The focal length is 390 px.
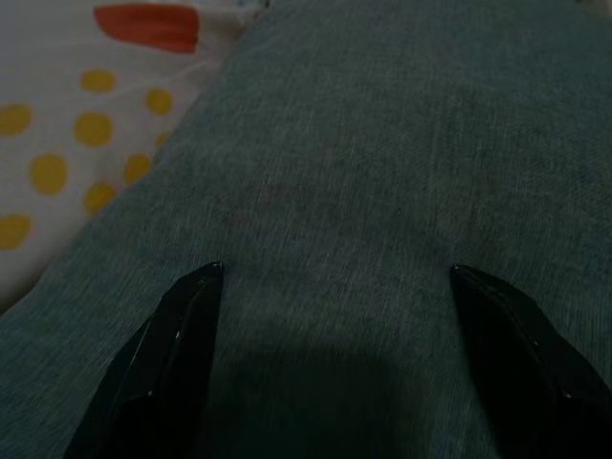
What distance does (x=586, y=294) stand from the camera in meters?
0.102

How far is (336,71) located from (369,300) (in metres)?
0.086

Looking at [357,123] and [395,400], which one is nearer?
[395,400]

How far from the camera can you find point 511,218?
0.111 metres

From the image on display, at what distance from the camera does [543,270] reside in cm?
10.6

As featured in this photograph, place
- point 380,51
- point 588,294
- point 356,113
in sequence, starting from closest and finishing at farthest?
point 588,294
point 356,113
point 380,51

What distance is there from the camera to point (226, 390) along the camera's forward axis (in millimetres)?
90

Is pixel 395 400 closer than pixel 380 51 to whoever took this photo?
Yes

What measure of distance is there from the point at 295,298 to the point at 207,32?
0.196 m

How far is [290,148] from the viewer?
0.389 feet

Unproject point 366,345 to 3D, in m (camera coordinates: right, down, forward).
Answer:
(0.014, 0.029, 0.093)

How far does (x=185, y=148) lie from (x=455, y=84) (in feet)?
0.310

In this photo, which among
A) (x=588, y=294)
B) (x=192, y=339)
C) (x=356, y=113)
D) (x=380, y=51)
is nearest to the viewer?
(x=192, y=339)

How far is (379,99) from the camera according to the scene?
129mm

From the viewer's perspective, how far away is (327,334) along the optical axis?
95mm

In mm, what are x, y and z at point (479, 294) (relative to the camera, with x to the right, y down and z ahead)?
(41, 16, 92)

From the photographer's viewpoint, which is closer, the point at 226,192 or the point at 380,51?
the point at 226,192

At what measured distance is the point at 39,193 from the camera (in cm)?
12.6

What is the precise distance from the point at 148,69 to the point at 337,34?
3.54 inches

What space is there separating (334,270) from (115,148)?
0.329 feet

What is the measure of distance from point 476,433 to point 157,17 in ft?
0.780

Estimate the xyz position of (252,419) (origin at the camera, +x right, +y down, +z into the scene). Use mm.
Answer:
(-12, 43, 86)

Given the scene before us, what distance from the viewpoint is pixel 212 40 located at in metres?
0.229
